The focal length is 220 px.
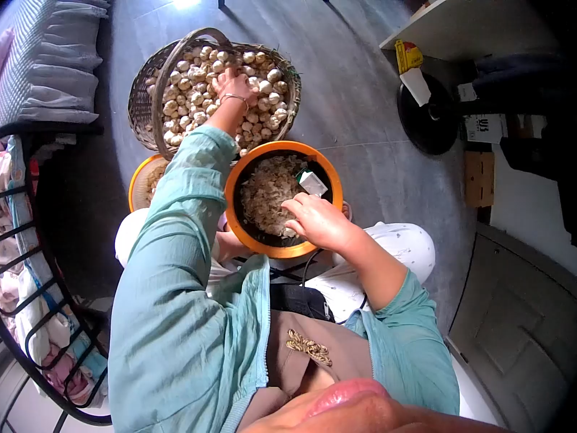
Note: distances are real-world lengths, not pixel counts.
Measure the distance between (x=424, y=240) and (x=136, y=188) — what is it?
2.605ft

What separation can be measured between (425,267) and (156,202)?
470mm

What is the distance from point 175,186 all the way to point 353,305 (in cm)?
38.8

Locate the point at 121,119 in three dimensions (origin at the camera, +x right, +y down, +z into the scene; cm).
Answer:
(-63.5, -38.8, 61.7)

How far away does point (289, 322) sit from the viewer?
0.859 feet

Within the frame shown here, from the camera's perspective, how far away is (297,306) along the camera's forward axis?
372 millimetres

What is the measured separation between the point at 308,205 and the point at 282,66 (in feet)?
1.30

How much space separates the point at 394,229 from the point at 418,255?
75 millimetres

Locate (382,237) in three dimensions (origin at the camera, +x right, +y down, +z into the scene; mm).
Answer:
(190, 42, 421)

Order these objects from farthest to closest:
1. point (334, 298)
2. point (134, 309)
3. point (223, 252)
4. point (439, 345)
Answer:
1. point (223, 252)
2. point (334, 298)
3. point (439, 345)
4. point (134, 309)

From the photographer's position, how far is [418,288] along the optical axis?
330mm

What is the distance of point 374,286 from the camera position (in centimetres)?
33.3

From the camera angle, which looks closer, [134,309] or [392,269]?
[134,309]

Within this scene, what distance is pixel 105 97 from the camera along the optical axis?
22.21 inches

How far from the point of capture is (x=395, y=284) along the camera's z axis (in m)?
0.34

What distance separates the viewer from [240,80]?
46.5cm

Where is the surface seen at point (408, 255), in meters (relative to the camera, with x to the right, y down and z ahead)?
(0.229, 0.071, 0.375)

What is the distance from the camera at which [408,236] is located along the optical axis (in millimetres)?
393

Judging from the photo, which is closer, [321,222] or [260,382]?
[260,382]

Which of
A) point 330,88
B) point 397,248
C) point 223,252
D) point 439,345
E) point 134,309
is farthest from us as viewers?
point 330,88

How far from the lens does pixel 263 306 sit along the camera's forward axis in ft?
0.77

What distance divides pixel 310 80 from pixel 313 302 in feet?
2.20

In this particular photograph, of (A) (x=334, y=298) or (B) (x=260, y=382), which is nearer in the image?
(B) (x=260, y=382)
